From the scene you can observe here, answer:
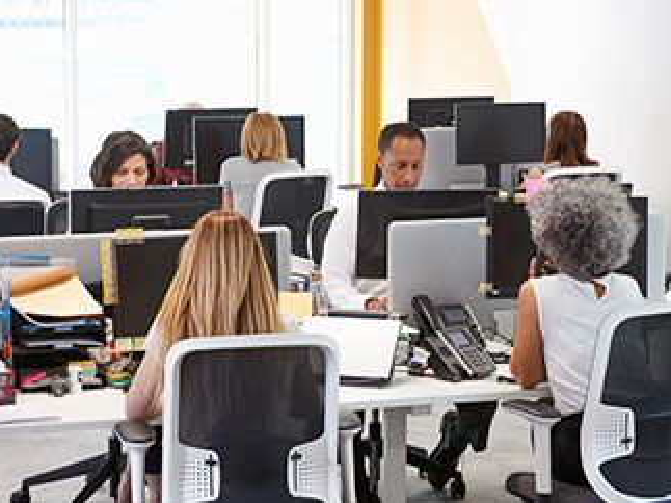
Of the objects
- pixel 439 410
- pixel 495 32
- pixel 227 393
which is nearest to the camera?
pixel 227 393

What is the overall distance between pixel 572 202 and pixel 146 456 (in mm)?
1424

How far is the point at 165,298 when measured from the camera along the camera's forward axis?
15.1 ft

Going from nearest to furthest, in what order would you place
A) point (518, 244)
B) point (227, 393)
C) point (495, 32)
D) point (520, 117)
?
point (227, 393) → point (518, 244) → point (520, 117) → point (495, 32)

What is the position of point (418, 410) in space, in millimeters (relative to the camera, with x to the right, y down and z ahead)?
(248, 474, 4783)

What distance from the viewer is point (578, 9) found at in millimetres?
10267

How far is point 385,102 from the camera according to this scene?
43.0 ft

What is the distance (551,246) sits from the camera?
183 inches

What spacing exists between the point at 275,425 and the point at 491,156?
5.18m

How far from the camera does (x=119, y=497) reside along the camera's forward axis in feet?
16.8

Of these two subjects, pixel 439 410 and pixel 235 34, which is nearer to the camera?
pixel 439 410

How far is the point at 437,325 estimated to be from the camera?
5.10m

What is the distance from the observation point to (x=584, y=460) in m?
4.41

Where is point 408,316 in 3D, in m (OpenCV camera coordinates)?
(0.24, 0.22, 5.34)

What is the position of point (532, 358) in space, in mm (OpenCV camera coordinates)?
(571, 310, 4647)

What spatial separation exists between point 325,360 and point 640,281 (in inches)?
75.7

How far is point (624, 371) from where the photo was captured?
14.2ft

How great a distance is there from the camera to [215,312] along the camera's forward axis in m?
4.12

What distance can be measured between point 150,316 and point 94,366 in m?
0.26

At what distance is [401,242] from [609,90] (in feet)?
16.2

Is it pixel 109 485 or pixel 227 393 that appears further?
pixel 109 485

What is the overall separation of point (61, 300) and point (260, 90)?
322 inches

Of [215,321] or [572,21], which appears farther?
[572,21]
